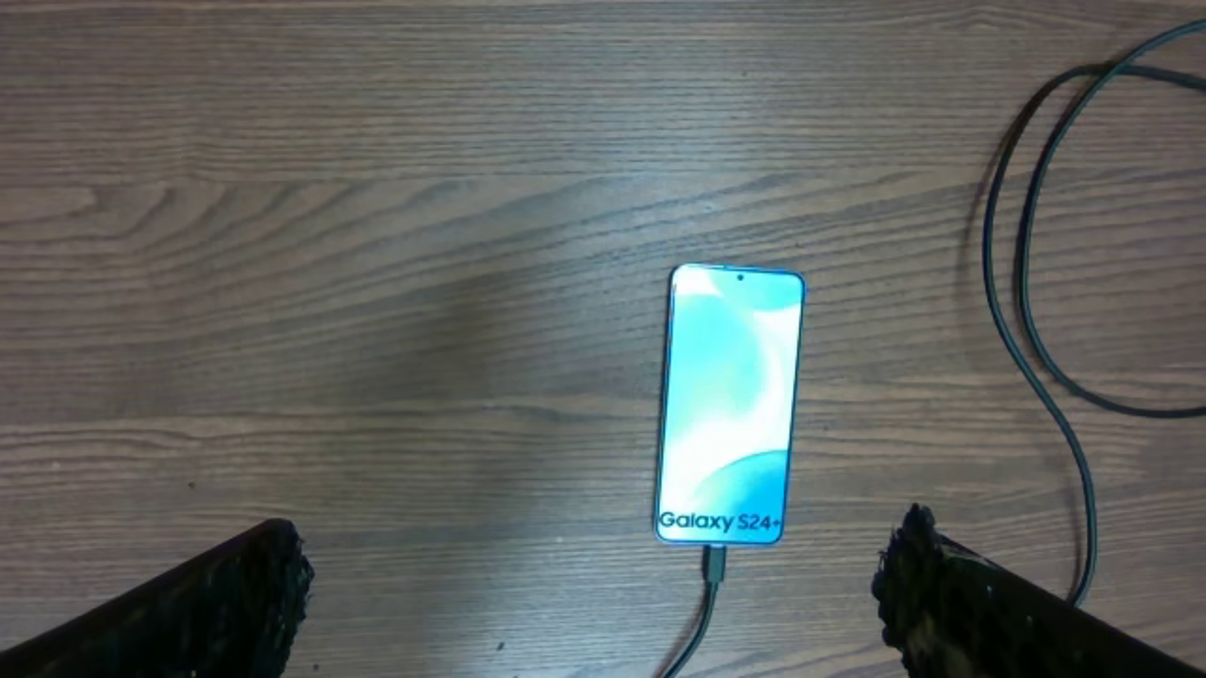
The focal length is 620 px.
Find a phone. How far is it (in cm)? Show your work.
Pixel: (735, 304)
Endpoints: (720, 544), (739, 267)
Apparent span = sqrt((739 - 720)^2 + (544 - 267)^2) = 278 px
Real span ≈ 15.7 cm
Distance = focal length * real span / apparent span = 620 * 15.7 / 278 = 35.0 cm
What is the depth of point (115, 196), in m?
0.317
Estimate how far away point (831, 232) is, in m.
0.349
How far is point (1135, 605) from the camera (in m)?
0.385
